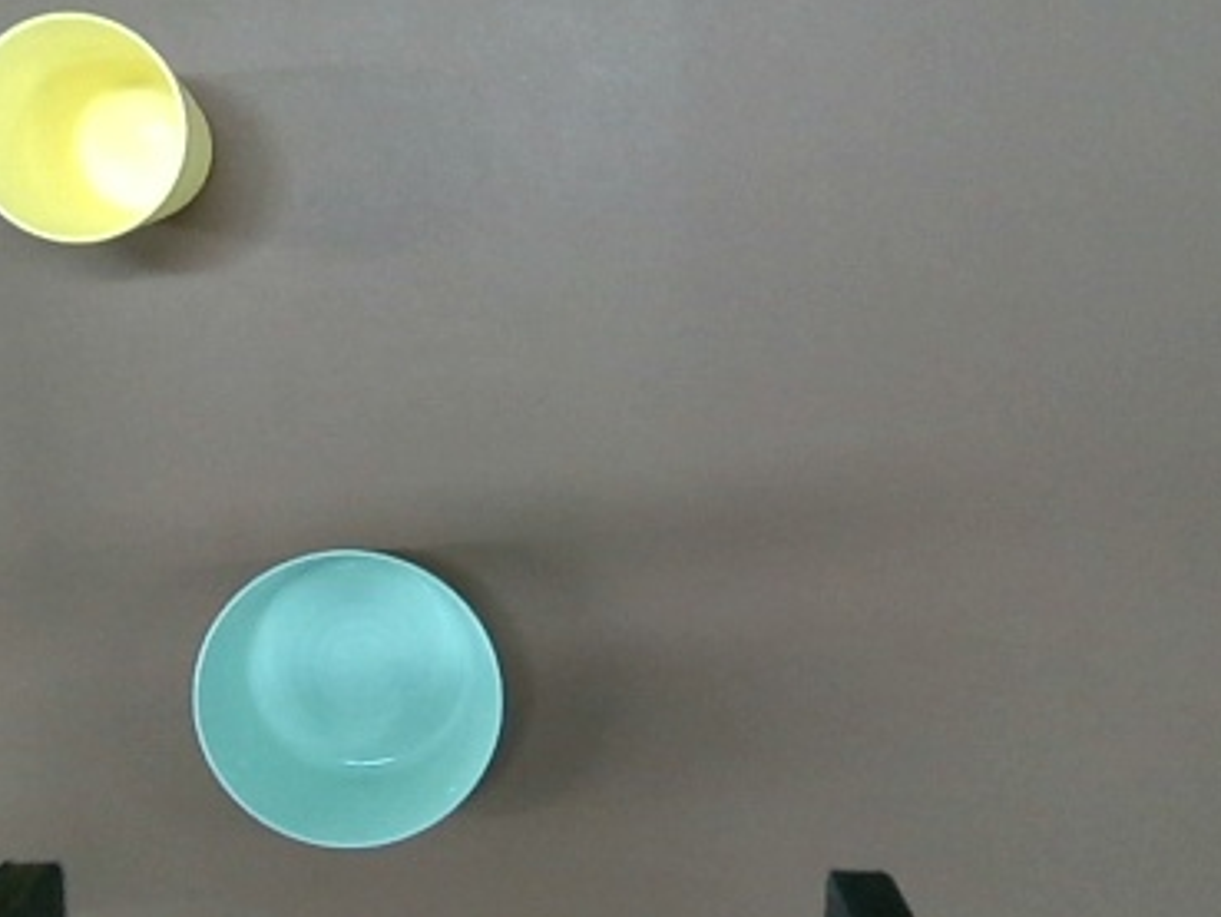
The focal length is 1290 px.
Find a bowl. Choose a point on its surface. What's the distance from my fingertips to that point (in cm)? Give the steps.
Where the fingertips would meet: pixel (452, 890), depth ≈ 16.4 cm
Bowl: pixel (349, 673), depth ≈ 54.6 cm
Ahead = object depth - fingertip depth = 54.6 - 16.4 = 38.2 cm
Right of the fingertips ≈ -6.8 cm
Down from the fingertips ≈ 5.2 cm
Distance = √(ahead² + right² + down²) = √(38.2² + (-6.8)² + 5.2²) = 39.1 cm
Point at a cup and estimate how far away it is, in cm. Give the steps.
Pixel: (84, 140)
Edges: (0, 212), (157, 55)
Size in pixels = √((157 - 0)² + (212 - 55)²) = 222 px
Actual size ≈ 8.4 cm
Distance = focal length · actual size / size in pixels = 1290 · 8.4 / 222 = 48.8 cm
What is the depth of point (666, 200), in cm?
52.3
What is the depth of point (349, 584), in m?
0.540
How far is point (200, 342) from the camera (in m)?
0.529
